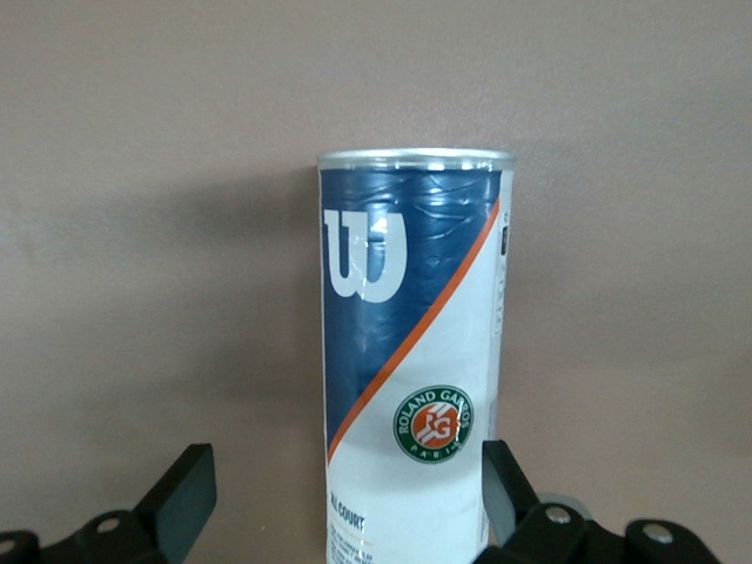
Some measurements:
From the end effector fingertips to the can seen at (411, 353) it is 44 mm.
